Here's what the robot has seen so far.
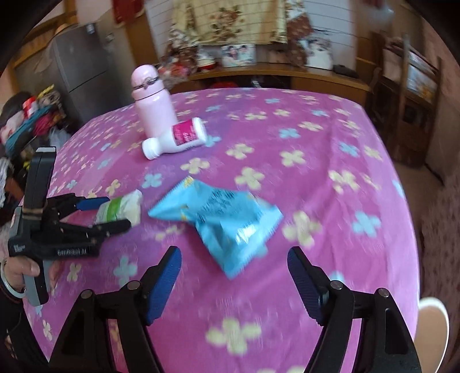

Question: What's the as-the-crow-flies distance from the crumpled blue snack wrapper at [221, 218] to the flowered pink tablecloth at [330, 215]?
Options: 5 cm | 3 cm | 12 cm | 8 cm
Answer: 12 cm

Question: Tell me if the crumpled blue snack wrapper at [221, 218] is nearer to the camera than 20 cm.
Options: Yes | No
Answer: Yes

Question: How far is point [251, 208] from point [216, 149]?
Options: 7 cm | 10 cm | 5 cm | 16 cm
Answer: 16 cm

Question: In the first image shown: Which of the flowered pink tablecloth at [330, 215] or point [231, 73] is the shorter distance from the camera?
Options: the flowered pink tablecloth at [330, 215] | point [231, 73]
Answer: the flowered pink tablecloth at [330, 215]

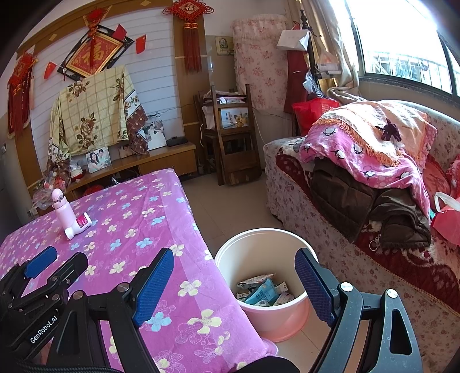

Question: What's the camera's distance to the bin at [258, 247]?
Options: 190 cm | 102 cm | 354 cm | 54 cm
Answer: 54 cm

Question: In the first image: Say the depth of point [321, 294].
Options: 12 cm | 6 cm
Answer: 6 cm

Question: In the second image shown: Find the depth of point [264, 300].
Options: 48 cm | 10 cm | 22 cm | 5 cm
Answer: 48 cm

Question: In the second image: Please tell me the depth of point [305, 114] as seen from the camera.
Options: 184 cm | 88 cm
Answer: 88 cm

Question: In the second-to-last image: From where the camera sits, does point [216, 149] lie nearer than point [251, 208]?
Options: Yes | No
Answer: No

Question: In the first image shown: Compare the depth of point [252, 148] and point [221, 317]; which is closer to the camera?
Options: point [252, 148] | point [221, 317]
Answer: point [221, 317]

